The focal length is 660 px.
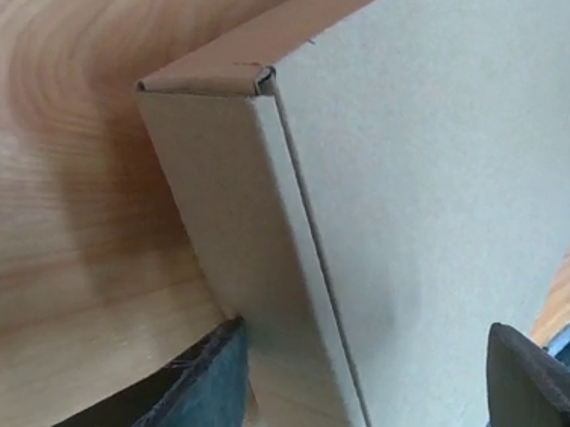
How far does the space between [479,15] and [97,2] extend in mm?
99

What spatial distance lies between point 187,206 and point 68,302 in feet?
0.117

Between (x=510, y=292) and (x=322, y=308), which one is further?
(x=510, y=292)

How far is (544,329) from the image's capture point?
376 mm

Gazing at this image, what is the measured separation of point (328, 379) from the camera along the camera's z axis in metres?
0.137

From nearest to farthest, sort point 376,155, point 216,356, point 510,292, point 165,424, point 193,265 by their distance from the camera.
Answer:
point 165,424
point 216,356
point 376,155
point 193,265
point 510,292

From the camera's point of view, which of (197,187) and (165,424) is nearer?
(165,424)

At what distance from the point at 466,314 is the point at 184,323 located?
0.081m

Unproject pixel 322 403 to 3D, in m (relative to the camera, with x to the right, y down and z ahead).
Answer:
(0.008, 0.042, 0.143)

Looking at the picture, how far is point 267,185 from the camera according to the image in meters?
0.119

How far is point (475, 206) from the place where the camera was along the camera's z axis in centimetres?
18.8

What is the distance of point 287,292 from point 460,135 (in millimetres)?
75

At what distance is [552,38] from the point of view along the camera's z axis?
0.236m

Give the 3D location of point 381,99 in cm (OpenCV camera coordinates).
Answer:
(2.1, -2.4, 14.0)

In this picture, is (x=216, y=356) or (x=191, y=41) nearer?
(x=216, y=356)

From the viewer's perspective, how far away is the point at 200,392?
0.349 feet

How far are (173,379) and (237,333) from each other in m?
0.029

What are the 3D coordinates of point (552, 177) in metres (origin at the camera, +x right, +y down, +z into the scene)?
(0.108, -0.015, 0.253)

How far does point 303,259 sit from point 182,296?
53mm

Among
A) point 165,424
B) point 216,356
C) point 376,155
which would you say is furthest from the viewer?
point 376,155

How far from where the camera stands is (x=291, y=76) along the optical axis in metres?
0.116

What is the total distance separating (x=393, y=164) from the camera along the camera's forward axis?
147 mm

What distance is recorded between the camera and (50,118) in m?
0.138
